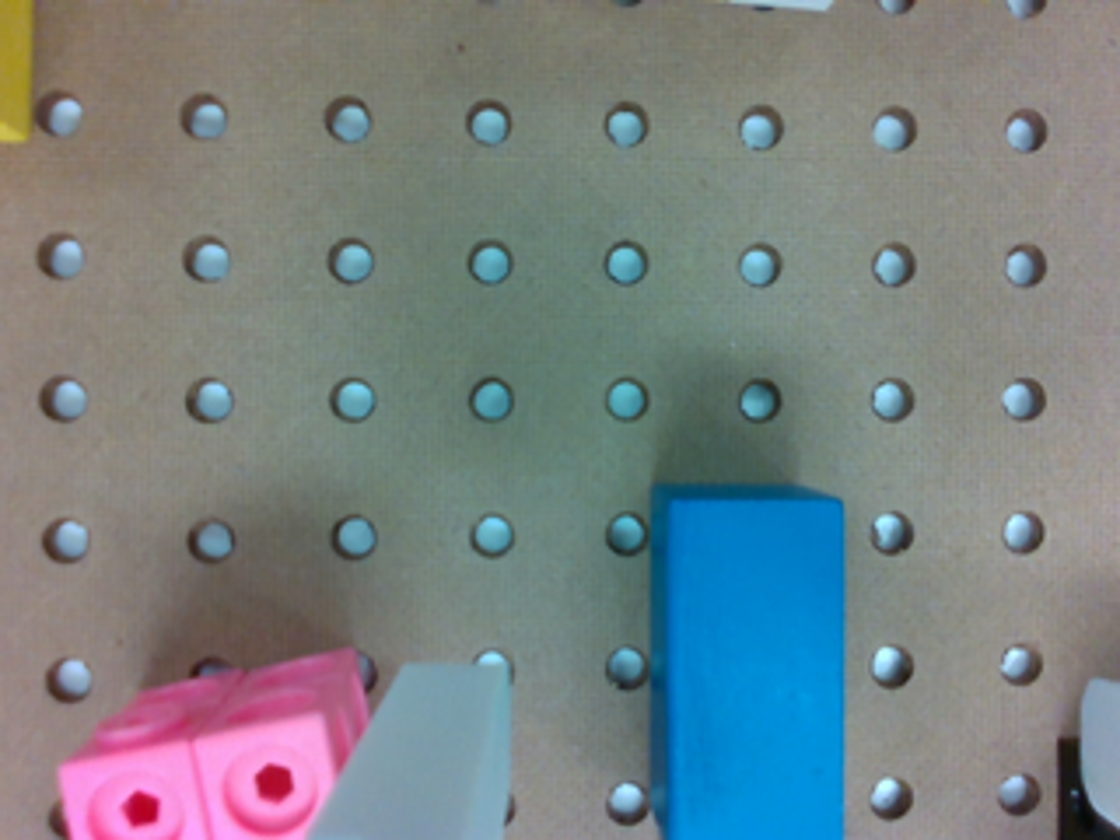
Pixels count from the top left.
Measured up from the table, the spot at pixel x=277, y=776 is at 3 cm.
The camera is 20 cm above the table.
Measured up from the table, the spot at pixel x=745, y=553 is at 3 cm.
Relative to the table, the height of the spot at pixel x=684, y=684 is 3 cm.
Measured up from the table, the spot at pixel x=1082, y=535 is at 0 cm.
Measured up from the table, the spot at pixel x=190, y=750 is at 4 cm.
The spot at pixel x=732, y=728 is 3 cm above the table.
